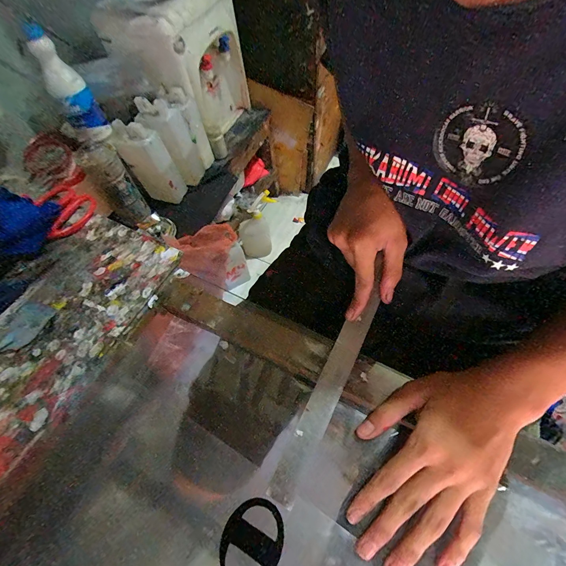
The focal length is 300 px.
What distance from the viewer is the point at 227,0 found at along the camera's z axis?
0.733 metres

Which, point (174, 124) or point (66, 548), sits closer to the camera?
point (66, 548)

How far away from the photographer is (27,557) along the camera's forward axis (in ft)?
0.897

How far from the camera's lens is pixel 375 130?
1.232 feet

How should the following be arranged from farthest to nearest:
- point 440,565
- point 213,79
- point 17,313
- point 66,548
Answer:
point 213,79, point 17,313, point 66,548, point 440,565

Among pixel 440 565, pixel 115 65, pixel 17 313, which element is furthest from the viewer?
pixel 115 65

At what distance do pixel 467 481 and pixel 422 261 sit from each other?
0.196 m

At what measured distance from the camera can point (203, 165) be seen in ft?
2.718

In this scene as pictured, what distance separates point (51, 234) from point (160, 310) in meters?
0.202

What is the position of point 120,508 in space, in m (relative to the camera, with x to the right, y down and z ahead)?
(-0.169, 0.234, 0.310)

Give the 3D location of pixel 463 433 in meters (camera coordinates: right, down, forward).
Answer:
(0.148, 0.124, 0.245)

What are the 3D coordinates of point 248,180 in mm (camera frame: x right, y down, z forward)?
(-127, -374, 1082)

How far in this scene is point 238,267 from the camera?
1.000 metres

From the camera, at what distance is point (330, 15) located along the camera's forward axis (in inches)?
14.06

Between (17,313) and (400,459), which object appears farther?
(17,313)

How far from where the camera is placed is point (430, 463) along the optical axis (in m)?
0.241

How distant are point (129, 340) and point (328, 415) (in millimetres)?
240

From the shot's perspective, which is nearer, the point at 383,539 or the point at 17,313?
the point at 383,539

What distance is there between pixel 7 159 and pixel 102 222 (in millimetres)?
613

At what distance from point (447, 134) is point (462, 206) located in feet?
0.217

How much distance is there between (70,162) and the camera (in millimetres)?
659

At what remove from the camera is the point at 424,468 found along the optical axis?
0.803 ft

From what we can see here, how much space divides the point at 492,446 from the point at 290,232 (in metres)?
1.031
